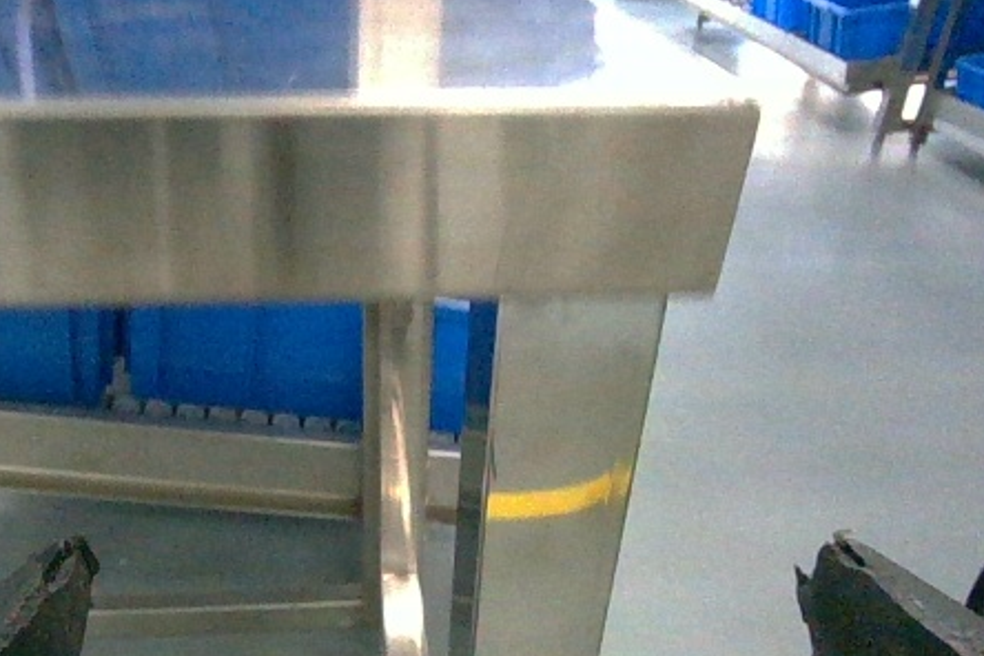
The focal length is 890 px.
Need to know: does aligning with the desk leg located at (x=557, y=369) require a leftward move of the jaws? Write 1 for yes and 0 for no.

0

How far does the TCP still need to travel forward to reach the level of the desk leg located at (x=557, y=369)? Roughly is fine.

11 centimetres

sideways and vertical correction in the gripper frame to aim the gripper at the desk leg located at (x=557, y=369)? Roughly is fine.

right: 4 centimetres, then down: 4 centimetres

